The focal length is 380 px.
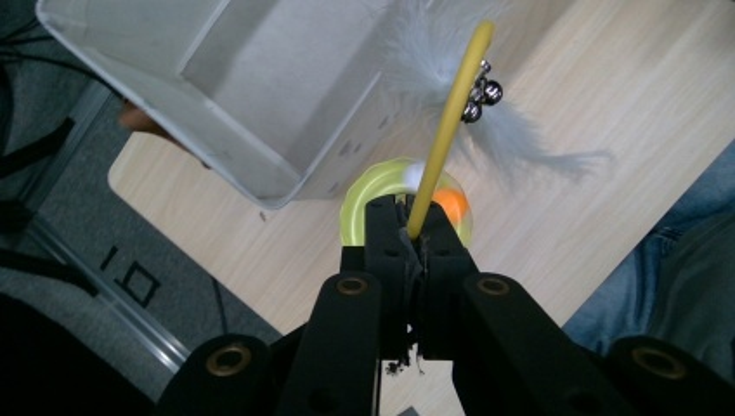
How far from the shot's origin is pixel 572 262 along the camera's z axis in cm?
45.1

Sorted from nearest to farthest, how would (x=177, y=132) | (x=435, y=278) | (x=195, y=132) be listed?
(x=435, y=278) → (x=177, y=132) → (x=195, y=132)

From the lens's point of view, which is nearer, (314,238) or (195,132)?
(195,132)

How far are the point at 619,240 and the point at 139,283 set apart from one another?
1.323m

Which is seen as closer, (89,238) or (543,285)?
(543,285)

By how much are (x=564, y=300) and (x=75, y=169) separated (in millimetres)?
1449

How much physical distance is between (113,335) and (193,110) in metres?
1.189

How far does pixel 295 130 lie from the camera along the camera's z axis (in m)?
0.483

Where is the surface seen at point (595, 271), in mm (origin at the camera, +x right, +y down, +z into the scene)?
(273, 75, 448)

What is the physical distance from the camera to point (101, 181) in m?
1.219

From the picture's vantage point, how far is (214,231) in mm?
514

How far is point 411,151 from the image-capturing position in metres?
0.469

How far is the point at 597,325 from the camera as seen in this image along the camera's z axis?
486 mm

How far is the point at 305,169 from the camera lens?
48.5 centimetres

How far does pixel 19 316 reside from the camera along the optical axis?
3.611ft

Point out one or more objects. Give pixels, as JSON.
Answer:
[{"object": "feather", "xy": [520, 151]}, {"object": "bells", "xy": [479, 92]}, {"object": "wire", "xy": [446, 130]}]

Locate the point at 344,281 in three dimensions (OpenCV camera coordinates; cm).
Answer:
(-0.5, 1.5, 7.7)

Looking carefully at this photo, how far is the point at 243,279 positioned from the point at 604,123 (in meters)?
0.492
